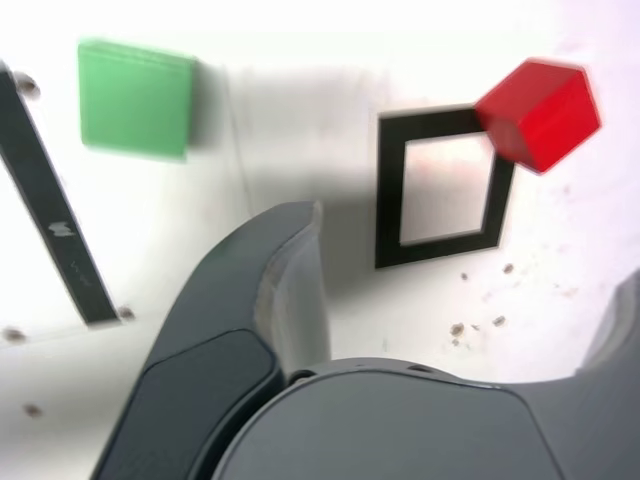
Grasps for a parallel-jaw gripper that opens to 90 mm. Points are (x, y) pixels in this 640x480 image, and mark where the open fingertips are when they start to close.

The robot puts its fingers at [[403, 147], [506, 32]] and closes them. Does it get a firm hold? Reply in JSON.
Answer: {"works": false, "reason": "misses"}

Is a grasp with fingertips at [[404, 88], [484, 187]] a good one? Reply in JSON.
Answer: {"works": false, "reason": "misses"}

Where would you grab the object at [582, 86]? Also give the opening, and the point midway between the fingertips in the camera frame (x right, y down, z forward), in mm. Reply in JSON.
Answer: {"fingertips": [[471, 176], [590, 63]], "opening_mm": 87, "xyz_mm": [124, -69, 228]}

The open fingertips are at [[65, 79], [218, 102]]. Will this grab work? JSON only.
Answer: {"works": true}

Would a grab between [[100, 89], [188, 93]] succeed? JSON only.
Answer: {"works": false, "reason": "too_narrow"}

